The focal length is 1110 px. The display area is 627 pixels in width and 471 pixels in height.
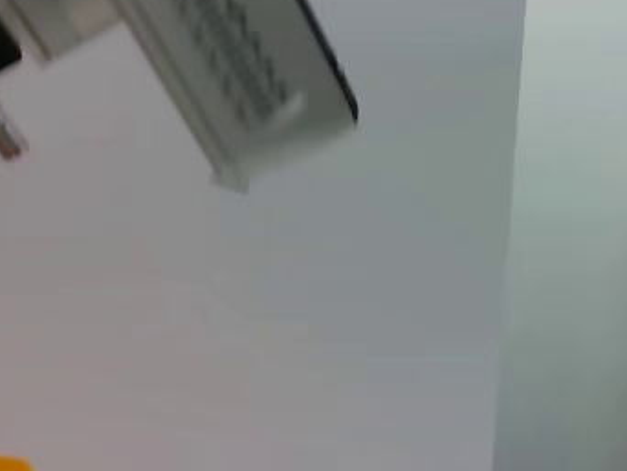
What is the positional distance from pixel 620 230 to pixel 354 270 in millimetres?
1765

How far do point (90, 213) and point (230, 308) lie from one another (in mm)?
125

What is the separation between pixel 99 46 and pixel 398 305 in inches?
11.36

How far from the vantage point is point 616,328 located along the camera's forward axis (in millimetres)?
2436

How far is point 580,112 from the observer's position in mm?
2441

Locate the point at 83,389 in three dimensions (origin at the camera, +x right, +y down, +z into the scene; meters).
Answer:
(-0.165, 0.110, 0.818)

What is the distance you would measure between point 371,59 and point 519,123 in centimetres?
174.0

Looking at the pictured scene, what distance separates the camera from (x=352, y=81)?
78.7cm

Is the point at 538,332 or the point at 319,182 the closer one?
the point at 319,182

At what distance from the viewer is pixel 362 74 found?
2.578ft

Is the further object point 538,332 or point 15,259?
point 538,332

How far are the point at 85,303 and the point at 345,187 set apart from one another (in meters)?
0.207

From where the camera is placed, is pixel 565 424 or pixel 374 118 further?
pixel 565 424

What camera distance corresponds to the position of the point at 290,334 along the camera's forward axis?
793mm

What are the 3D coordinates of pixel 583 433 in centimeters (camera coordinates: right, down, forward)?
(59.1, 43.3, 245.2)

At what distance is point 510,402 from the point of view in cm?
248.0

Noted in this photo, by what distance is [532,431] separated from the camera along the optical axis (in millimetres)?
2472

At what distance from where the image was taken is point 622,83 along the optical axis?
2424 mm

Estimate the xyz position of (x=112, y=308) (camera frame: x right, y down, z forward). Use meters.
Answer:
(-0.144, 0.053, 0.815)

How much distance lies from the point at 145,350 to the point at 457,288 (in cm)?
22.7

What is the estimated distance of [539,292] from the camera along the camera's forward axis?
97.01 inches
